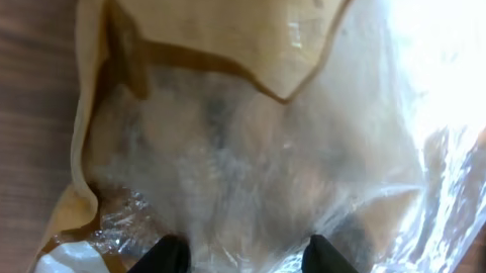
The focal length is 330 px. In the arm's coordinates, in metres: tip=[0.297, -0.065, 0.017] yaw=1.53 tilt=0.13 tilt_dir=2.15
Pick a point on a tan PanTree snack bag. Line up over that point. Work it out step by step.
Tan PanTree snack bag: at (317, 89)
Where the gripper would land: (229, 231)
Offset right in the picture ≈ 0.029 m
Offset up in the picture ≈ 0.042 m
Picture right, in the arm's axes = (cos(yaw), sin(yaw)) = (cos(1.53), sin(1.53)) = (0.041, 0.999)
Picture up, in the arm's axes = (-sin(yaw), cos(yaw)) = (-0.999, 0.041)
Move = offset right × picture right + offset up × picture up = 0.029 × (0.041, 0.999) + 0.042 × (-0.999, 0.041) = (-0.041, 0.031) m
Target = tip + move = (0.297, -0.065) + (-0.041, 0.031) = (0.256, -0.034) m
Distance to move = √((-0.041)² + 0.031²) = 0.051 m
Lined up already (within 0.02 m)? 0.051 ≥ 0.02, so no
